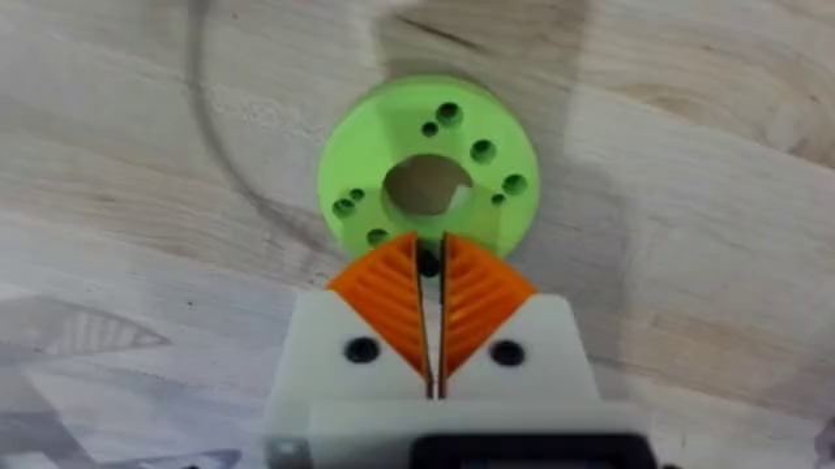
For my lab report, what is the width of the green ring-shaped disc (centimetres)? 8.5 cm
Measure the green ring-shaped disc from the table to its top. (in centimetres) 2.1 cm
